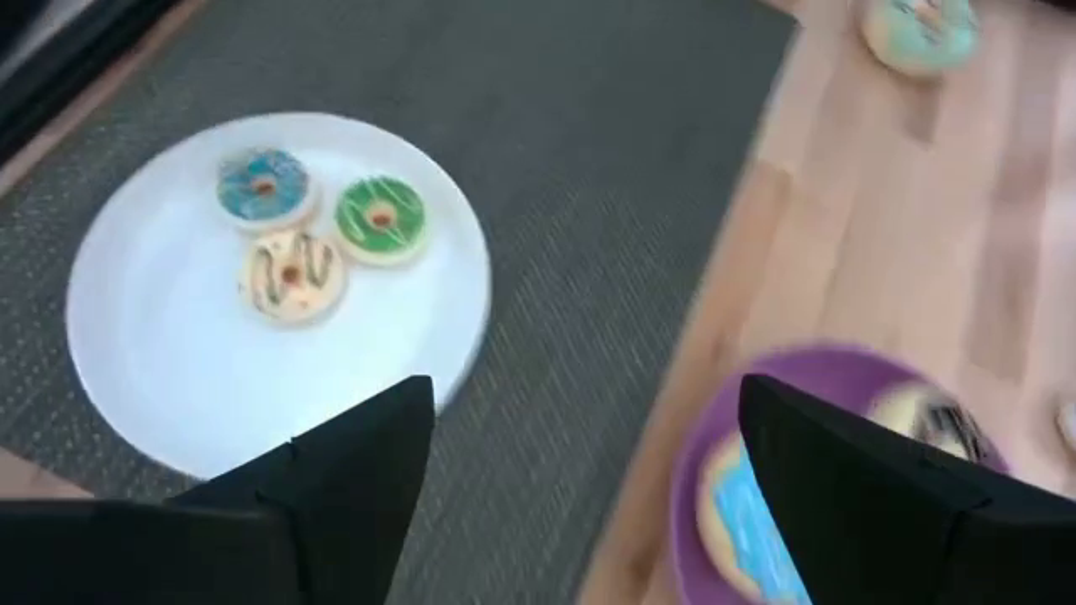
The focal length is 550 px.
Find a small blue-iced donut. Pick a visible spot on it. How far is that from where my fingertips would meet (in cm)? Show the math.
Where the fingertips would meet: at (592, 404), depth ≈ 11.0 cm
Small blue-iced donut: at (266, 187), depth ≈ 28.1 cm
Forward = object depth - fingertip depth = 28.1 - 11.0 = 17.1 cm
Right of the fingertips ≈ -15.3 cm
Down from the fingertips ≈ -8.2 cm
Distance = √(forward² + right² + down²) = √(17.1² + (-15.3)² + (-8.2)²) = 24.4 cm
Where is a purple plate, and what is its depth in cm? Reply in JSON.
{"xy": [834, 370], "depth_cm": 29.3}
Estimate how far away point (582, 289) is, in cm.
31.0
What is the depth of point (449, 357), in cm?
27.0
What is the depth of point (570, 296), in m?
0.31
